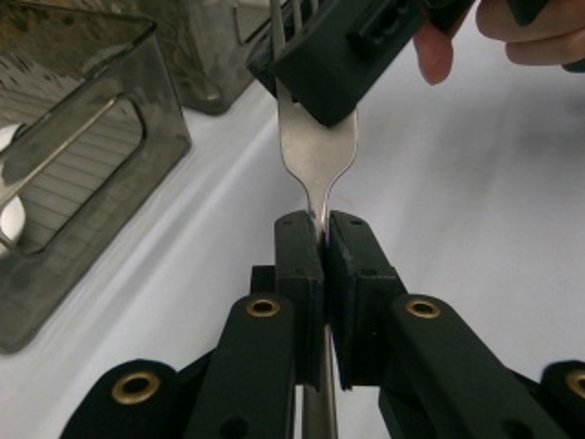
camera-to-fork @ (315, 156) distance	10.9 cm
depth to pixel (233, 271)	19.3 cm
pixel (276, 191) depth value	22.3 cm
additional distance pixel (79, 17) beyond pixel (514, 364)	5.1 cm
